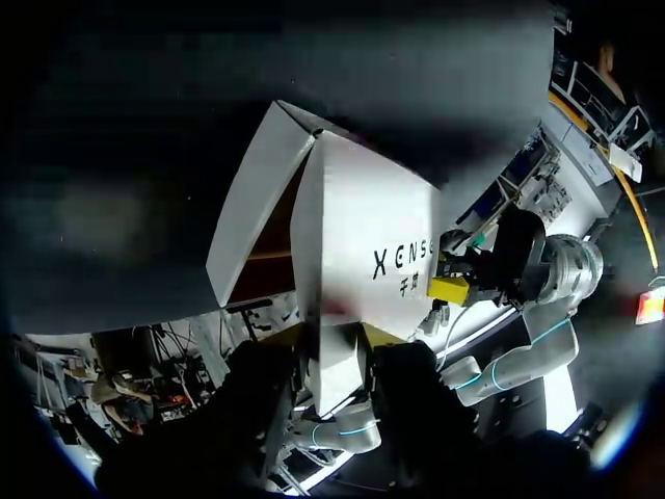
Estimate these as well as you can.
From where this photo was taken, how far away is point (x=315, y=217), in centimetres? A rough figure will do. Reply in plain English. From the lens, point (x=315, y=217) is about 8 cm away.
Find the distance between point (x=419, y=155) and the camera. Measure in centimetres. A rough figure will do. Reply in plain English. Point (x=419, y=155) has a depth from the camera of 21 cm.
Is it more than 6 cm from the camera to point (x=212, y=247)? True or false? true
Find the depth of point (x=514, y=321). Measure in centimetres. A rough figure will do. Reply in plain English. The camera sees point (x=514, y=321) at a depth of 324 cm.
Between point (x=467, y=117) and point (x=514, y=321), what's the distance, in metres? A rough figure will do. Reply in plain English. The real-world distance between point (x=467, y=117) and point (x=514, y=321) is approximately 5.07 m.
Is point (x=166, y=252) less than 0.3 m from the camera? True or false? true
